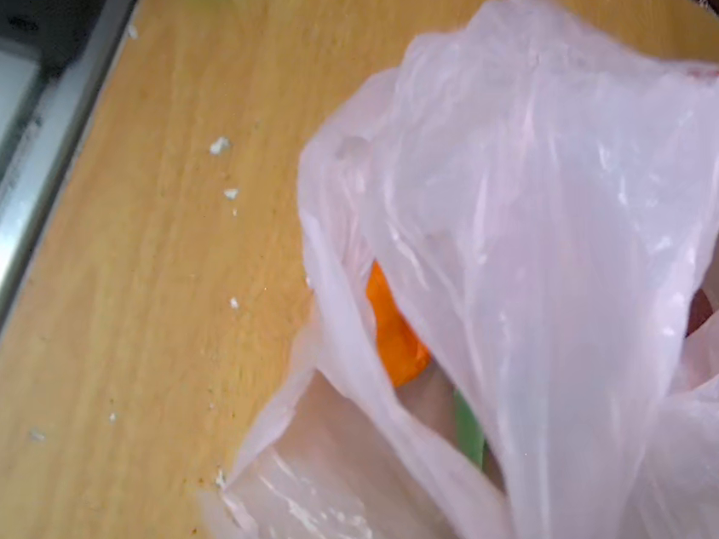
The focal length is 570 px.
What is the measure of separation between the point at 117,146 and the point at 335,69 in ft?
0.40

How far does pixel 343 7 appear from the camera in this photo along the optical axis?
0.39 metres

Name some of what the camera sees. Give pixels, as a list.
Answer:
- orange (397,336)
- plastic bag (542,364)

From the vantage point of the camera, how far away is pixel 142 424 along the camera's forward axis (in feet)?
0.92

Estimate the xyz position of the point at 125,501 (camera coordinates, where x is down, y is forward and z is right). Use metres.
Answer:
(0.084, 0.269, -0.084)

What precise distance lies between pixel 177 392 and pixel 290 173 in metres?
0.12

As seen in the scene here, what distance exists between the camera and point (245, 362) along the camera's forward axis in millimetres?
298

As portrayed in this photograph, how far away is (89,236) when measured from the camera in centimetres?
30.2

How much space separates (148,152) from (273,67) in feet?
0.28

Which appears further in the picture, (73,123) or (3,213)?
(73,123)

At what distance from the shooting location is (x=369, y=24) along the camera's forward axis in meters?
0.39

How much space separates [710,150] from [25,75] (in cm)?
30.7

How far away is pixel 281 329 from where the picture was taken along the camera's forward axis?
30.7 cm

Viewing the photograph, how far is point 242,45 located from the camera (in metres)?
0.36

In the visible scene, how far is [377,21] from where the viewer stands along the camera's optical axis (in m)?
0.40

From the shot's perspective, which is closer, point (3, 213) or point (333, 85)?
point (3, 213)

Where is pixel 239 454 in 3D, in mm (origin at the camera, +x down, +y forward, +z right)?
(74, 280, -46)

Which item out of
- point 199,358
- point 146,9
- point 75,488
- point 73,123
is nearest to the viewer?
point 75,488
